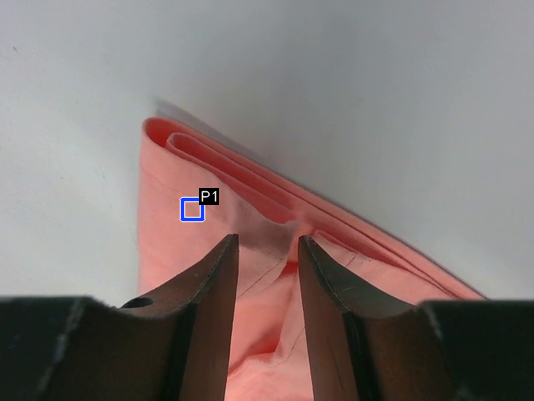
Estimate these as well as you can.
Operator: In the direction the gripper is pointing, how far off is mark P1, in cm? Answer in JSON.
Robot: {"estimate_cm": 2.3}
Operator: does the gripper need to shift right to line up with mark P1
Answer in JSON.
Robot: {"estimate": false}
